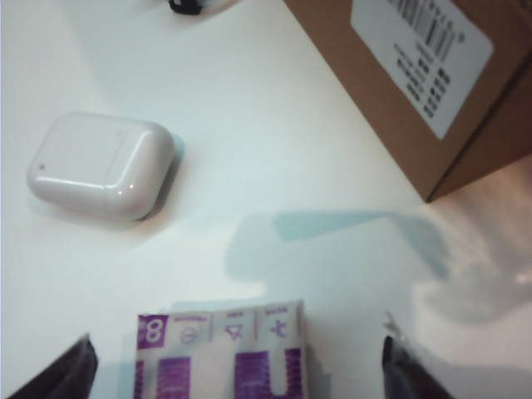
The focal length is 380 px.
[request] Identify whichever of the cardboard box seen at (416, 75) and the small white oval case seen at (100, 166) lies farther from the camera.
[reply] The small white oval case.
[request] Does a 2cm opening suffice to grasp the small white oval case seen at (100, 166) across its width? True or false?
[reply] False.
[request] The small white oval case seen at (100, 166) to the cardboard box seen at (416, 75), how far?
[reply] 117mm.
